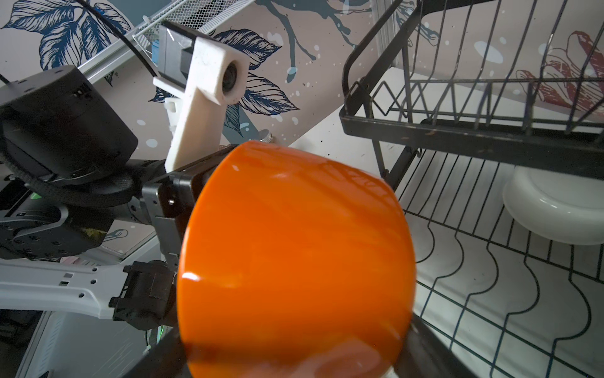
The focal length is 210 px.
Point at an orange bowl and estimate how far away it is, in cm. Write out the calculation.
Position in the image: (296, 284)
Endpoints: (180, 259), (414, 259)
Span in pixels = 414 - 180 = 234 px
True span ~ 8.0 cm
Depth = focal length * true span / span in pixels = 210 * 8.0 / 234 = 7.2 cm
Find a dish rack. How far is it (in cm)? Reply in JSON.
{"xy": [510, 292], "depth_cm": 24.5}
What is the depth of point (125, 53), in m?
0.409
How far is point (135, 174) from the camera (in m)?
0.176
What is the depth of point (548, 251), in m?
0.252
